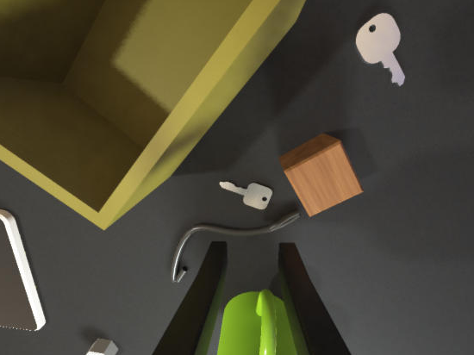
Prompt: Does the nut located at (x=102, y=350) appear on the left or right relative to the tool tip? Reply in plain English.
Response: left

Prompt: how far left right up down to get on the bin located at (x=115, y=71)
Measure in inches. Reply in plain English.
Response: 3.6 inches to the left and 4.2 inches up.

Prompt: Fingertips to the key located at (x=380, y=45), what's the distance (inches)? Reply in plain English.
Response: 5.8 inches.

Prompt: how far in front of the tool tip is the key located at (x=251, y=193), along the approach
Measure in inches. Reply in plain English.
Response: Roughly 1.8 inches ahead of the tips.

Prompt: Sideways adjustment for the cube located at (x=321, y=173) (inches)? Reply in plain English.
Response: About 1.5 inches to the right.

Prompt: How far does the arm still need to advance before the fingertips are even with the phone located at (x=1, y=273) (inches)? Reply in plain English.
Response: The phone located at (x=1, y=273) is 1.8 inches ahead.

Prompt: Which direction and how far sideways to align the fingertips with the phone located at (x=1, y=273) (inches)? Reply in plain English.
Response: Just about 9.3 inches to the left.

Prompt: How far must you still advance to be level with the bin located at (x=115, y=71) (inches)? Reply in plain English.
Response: Around 1.9 inches to go.

